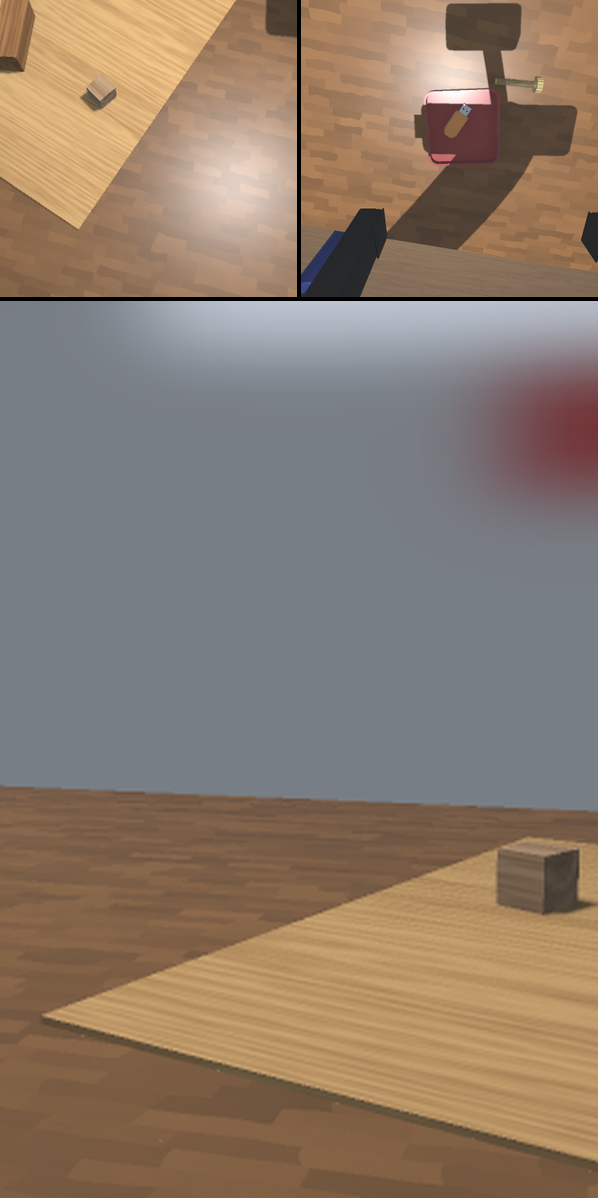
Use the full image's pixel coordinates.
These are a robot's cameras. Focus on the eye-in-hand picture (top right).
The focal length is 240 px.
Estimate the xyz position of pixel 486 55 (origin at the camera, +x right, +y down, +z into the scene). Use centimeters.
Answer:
(4.5, -11.3, 29.2)

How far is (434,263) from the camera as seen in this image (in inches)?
60.17

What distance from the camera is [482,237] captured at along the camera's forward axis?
38.2cm

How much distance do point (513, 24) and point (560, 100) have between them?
0.11 metres

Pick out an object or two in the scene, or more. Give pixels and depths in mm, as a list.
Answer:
- bolt (523, 83): 288 mm
- tray (473, 133): 322 mm
- USB stick (456, 121): 307 mm

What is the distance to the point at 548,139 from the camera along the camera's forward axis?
322 millimetres

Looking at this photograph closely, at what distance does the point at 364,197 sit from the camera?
0.37m

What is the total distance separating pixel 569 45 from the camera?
0.928ft

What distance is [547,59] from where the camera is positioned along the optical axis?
0.29 meters

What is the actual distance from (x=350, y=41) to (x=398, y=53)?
60 mm

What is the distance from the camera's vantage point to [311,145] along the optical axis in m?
0.34

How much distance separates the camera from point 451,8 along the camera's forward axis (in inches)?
10.93

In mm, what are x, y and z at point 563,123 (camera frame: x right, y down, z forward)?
(153, -33, 314)
